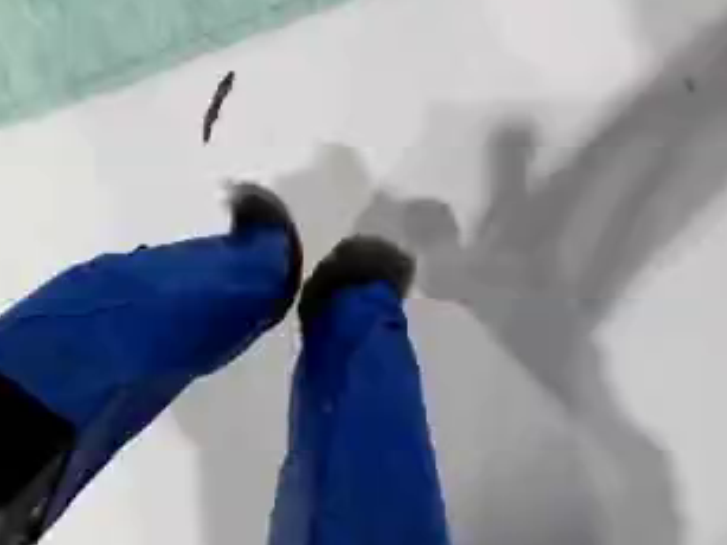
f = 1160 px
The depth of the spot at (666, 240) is 166 millimeters.
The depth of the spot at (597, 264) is 170 millimeters.
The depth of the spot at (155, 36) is 199 millimeters.
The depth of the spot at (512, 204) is 174 millimeters.
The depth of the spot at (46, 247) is 221 millimeters.
